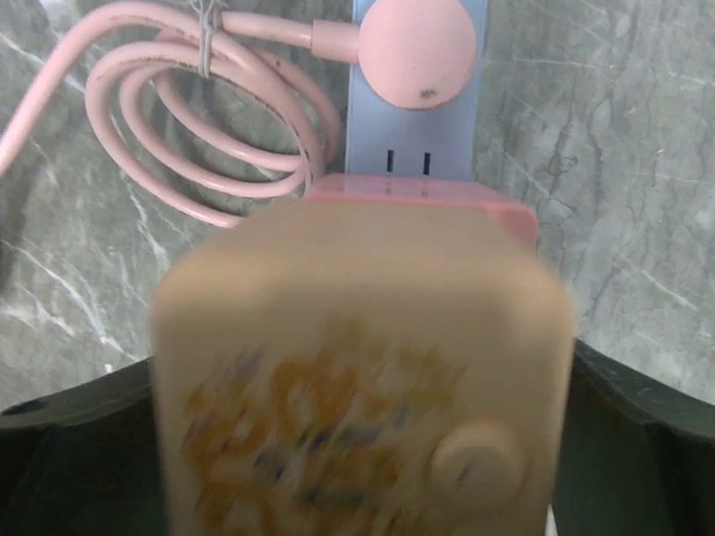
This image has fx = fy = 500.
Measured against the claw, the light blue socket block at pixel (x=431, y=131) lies right.
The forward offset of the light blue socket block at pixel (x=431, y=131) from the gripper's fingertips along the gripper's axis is 78 millimeters.
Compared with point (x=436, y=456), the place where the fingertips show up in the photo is higher.
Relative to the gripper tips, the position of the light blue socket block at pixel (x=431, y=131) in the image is higher.
